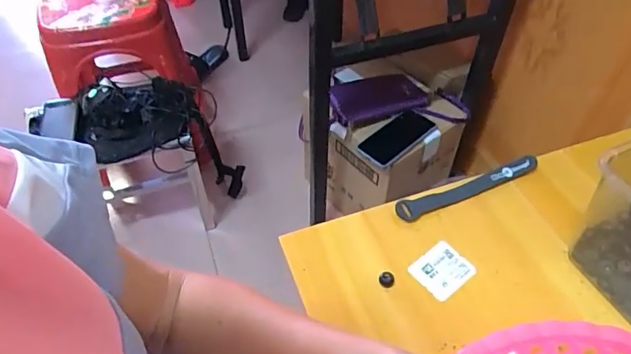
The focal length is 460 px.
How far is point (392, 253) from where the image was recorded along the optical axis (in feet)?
1.69

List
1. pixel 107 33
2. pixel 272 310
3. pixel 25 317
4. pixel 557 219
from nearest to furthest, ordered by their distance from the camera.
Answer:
pixel 25 317, pixel 272 310, pixel 557 219, pixel 107 33

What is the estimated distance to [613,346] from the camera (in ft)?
1.17

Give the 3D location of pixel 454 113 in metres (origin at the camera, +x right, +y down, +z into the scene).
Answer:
(0.300, -0.136, 0.999)

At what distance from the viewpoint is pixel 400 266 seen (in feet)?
1.65

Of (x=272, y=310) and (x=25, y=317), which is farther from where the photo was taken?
(x=272, y=310)

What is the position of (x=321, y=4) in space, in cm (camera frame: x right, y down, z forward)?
(1.3, -35.8, 95.5)

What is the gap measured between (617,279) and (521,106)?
2.023ft

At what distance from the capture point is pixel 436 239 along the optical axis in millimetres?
533

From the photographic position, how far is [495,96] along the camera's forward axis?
1046 mm

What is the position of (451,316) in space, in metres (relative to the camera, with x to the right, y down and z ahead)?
(0.139, 0.142, 0.479)

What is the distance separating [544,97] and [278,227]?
0.83 meters

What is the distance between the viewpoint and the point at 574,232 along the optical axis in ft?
1.73

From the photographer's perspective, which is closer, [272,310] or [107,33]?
[272,310]

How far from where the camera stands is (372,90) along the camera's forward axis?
3.454ft

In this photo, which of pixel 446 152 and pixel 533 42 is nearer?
pixel 533 42

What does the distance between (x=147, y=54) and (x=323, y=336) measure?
897mm

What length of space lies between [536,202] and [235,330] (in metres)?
0.40

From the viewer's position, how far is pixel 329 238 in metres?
0.52

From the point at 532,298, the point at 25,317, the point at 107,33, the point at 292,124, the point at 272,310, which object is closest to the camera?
the point at 25,317

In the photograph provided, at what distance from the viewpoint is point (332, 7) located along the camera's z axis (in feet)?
3.12

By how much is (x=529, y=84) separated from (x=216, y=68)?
102.4cm

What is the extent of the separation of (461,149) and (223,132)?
70.2cm
